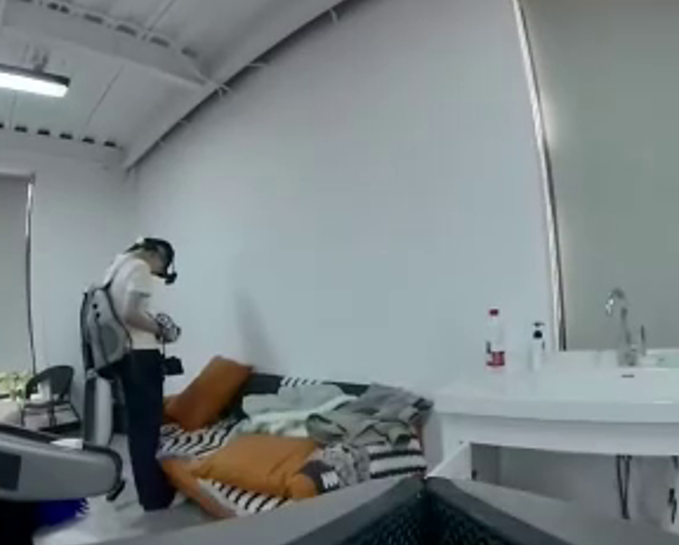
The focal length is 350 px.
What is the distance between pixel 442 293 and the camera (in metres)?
1.384

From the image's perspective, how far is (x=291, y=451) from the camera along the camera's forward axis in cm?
121.9

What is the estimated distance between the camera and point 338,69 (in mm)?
1826

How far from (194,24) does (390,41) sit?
135.2 cm

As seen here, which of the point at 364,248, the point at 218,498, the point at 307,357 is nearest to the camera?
the point at 218,498

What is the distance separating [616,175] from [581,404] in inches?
38.27

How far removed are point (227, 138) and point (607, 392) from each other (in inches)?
103.58

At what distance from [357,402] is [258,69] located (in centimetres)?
220.3

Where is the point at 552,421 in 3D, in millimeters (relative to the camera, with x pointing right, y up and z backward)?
(470, -339, -663)

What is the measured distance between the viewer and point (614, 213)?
42.54 inches

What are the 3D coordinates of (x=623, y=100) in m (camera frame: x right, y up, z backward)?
(1.071, 0.717, -1.044)

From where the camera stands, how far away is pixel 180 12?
1.959 metres

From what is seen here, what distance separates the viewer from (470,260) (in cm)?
130.8

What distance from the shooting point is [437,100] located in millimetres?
1429

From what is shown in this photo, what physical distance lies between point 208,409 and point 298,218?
118.5 cm

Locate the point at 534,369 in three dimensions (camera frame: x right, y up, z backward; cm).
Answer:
(63.3, -32.2, -102.7)

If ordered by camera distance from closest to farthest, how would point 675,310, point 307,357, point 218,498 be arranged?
point 675,310 → point 218,498 → point 307,357

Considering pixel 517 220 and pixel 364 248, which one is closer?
pixel 517 220

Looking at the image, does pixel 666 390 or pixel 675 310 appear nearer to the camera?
pixel 666 390

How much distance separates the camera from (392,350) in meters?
1.536

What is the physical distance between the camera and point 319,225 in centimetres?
184.8

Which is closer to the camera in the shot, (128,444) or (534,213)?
(534,213)

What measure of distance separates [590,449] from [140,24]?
304.0 cm
